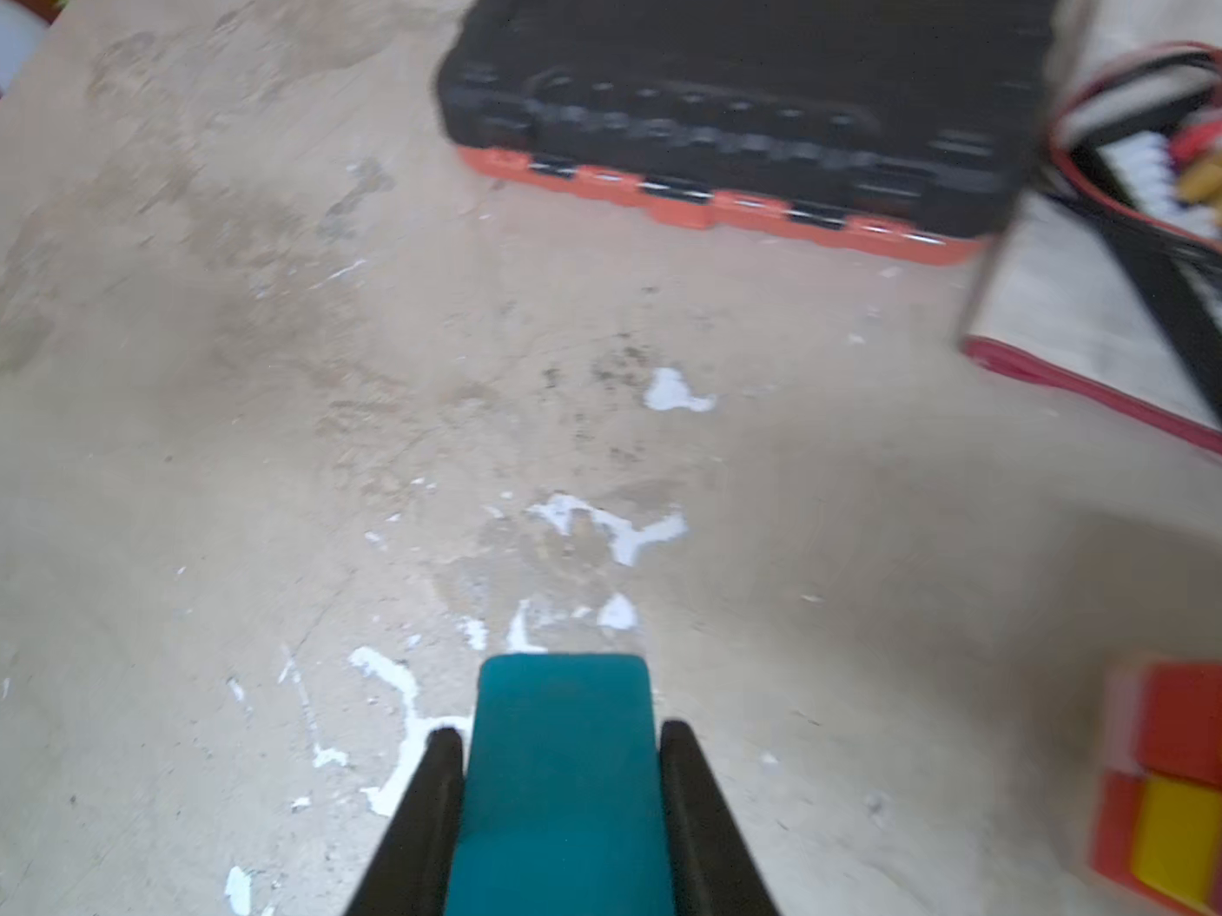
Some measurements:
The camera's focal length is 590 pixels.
How long is the yellow block at column 1182, row 813 from one end to the other?
Answer: 0.029 metres
Let me know the depth of the teal block at column 562, row 849.
Answer: 0.081 metres
